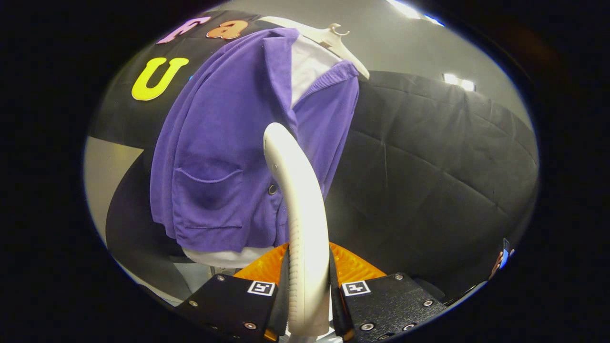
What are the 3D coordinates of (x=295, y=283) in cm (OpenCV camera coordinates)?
(-0.9, 8.0, 8.1)

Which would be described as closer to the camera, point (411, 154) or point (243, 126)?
point (243, 126)

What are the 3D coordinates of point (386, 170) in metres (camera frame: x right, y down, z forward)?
(0.367, -0.038, 0.678)

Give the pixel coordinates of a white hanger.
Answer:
[333,41]

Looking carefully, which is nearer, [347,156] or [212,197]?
[212,197]

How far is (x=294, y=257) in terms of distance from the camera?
98 millimetres

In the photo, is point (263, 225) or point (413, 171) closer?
point (263, 225)

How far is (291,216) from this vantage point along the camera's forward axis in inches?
4.69

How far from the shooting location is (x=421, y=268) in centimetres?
46.3

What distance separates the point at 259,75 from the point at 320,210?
0.260 metres

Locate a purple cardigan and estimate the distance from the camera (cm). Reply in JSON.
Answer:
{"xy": [228, 157], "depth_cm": 25.4}

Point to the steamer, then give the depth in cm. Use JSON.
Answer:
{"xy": [298, 200], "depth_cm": 12.1}

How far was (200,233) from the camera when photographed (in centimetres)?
25.5

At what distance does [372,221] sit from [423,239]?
277mm

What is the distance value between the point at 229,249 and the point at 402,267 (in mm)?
737

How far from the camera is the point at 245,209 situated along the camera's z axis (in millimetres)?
305

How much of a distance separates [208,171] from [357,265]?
11.10 inches

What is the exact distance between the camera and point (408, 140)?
2.033 feet

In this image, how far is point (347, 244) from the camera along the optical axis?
74.8 cm

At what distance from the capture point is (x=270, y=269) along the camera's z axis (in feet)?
0.279
